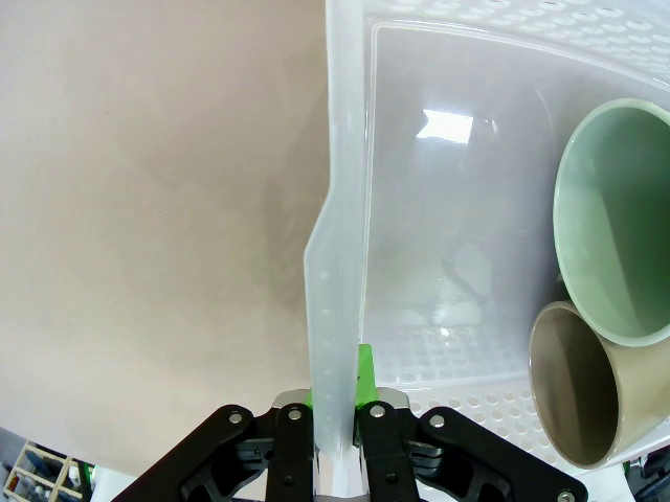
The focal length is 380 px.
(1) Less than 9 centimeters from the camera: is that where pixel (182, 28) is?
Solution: nope
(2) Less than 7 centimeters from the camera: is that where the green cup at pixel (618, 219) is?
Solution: nope
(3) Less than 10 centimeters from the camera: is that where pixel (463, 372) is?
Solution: nope
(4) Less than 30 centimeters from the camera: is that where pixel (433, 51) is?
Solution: yep
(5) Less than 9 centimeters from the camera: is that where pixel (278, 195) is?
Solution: nope
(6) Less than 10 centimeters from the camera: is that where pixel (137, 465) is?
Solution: nope
